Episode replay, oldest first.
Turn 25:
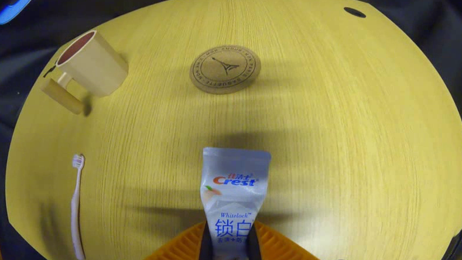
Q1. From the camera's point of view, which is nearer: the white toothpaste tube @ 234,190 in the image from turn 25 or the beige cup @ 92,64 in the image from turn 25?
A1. white toothpaste tube

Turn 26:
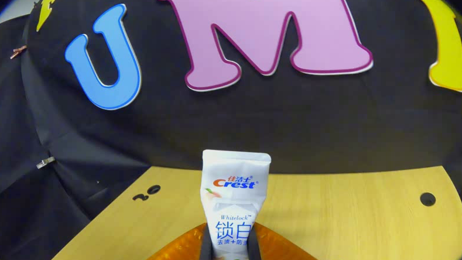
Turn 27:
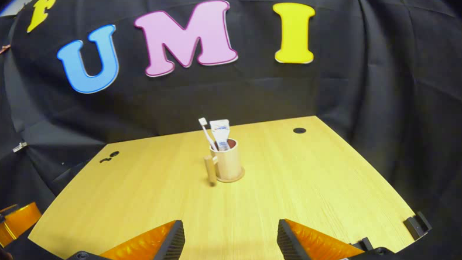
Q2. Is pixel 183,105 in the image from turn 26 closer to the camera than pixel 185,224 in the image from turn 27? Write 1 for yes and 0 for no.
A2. 0

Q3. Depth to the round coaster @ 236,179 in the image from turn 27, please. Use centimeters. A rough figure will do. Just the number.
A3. 51

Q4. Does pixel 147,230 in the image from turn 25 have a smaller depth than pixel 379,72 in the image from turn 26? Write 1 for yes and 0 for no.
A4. 1

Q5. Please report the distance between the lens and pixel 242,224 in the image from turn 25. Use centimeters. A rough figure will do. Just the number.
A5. 11

